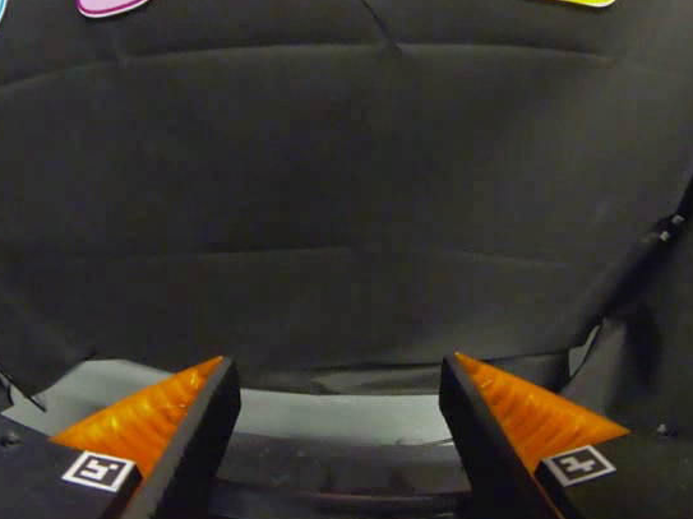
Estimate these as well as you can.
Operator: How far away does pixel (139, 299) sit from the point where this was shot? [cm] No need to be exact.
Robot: Roughly 70 cm.
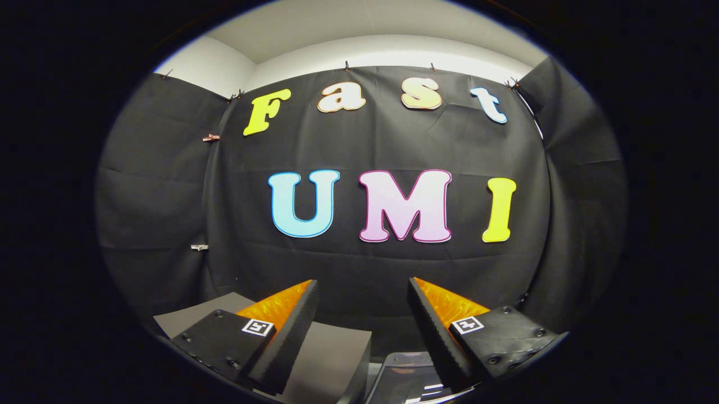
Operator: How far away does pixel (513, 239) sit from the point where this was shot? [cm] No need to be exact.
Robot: Roughly 60 cm.
